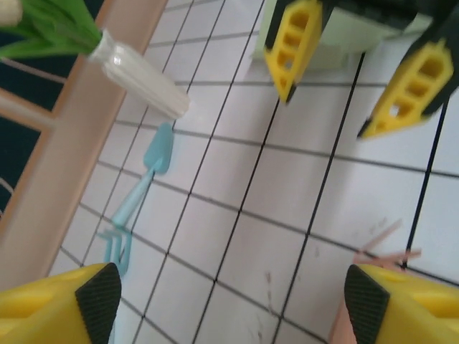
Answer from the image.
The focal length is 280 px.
If I widen the canvas only on the side opposite where the white ribbed vase lies relative to the gripper, do I extend the right or left edge?
=> right
If the gripper is at the image centre, which way, left or right, must it move in the image to get away from the teal trowel?
=> right
Suppose a haze effect is added that grows stronger toward the top of the picture; which of the white ribbed vase or the teal trowel looks hazier?
=> the white ribbed vase
